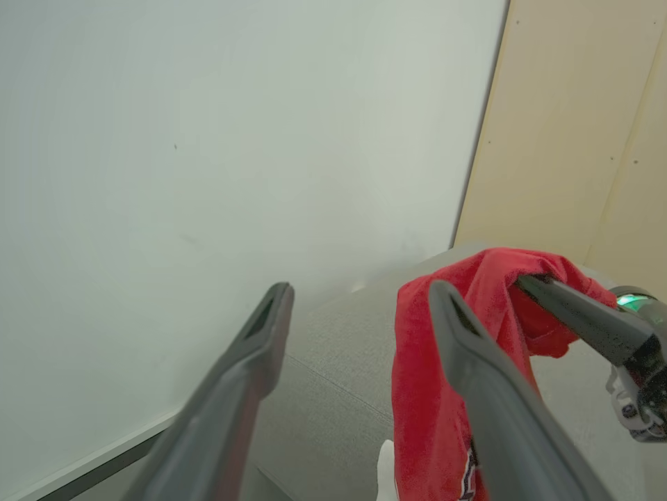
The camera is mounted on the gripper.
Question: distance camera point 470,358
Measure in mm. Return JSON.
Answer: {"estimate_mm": 76}

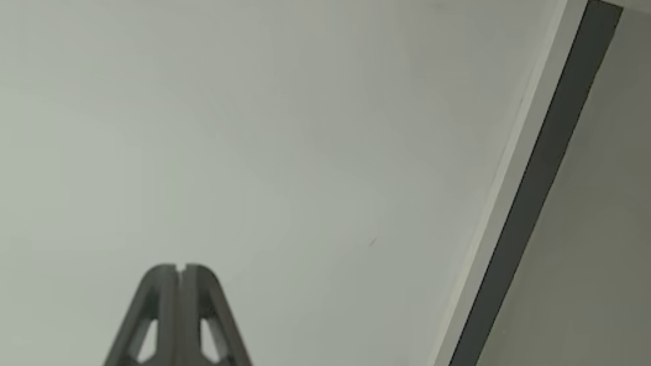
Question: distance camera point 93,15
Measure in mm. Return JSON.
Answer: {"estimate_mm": 571}

